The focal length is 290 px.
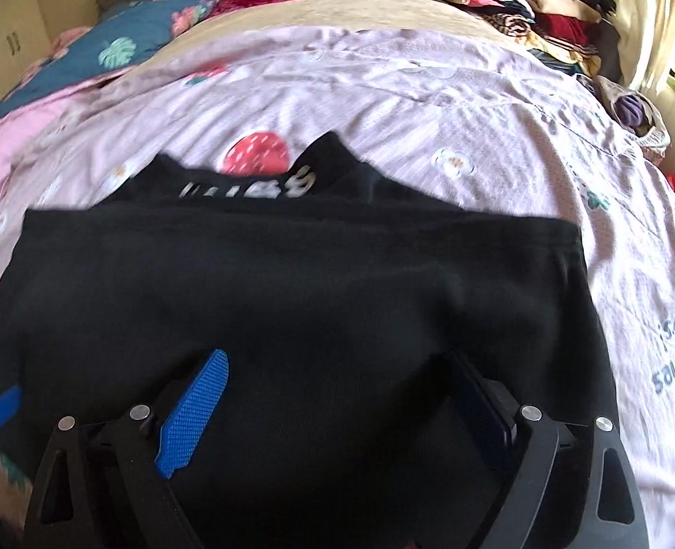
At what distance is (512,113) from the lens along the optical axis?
0.770 feet

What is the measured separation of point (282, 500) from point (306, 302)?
7.9 cm

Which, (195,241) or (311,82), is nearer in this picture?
(195,241)

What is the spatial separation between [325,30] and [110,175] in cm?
35.9

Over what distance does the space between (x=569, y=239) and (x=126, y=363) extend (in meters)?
0.228

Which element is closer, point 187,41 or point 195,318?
point 195,318

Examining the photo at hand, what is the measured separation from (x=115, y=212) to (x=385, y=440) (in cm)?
20.7

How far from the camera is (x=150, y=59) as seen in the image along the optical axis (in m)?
0.546

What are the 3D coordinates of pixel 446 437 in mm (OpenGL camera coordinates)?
(40, -60, -91)

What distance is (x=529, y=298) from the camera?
0.370 ft

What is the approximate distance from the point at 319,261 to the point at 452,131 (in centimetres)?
17.6

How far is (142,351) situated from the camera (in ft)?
0.344

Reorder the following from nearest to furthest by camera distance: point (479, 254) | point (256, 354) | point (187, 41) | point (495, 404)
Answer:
point (495, 404), point (256, 354), point (479, 254), point (187, 41)

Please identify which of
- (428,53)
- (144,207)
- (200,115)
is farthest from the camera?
(428,53)

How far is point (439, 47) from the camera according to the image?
311 millimetres

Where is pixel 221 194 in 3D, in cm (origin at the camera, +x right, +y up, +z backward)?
(-7.0, 4.8, -16.2)

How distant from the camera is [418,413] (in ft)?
0.316

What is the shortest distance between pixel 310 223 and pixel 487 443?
12.7 cm

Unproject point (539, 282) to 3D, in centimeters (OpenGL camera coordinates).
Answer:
(9.8, -0.4, -11.8)

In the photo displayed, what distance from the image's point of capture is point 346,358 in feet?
0.348

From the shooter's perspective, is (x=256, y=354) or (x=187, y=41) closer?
(x=256, y=354)

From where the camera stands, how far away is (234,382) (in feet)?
0.339

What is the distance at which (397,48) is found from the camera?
0.314m
